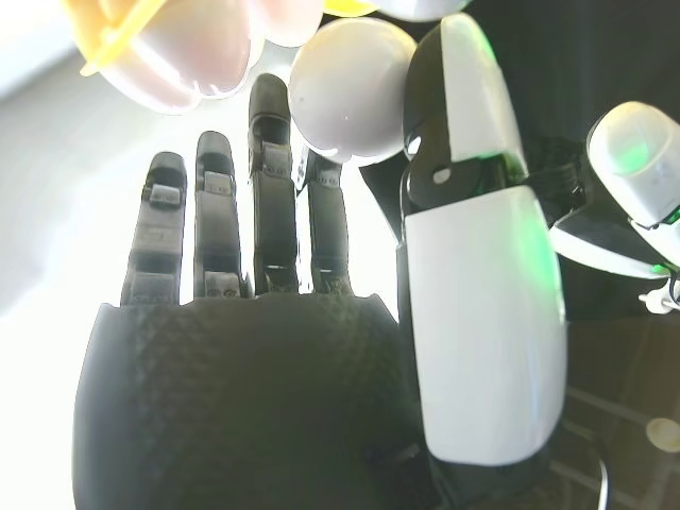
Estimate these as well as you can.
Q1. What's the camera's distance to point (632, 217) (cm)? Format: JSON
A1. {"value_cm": 17.7}

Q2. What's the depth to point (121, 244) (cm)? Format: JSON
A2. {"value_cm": 34.2}

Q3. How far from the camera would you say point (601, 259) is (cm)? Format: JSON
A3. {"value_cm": 22.1}

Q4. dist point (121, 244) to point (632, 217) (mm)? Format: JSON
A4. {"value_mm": 421}

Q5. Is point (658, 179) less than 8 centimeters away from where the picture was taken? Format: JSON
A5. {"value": false}

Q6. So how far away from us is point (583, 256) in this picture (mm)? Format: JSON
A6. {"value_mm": 226}

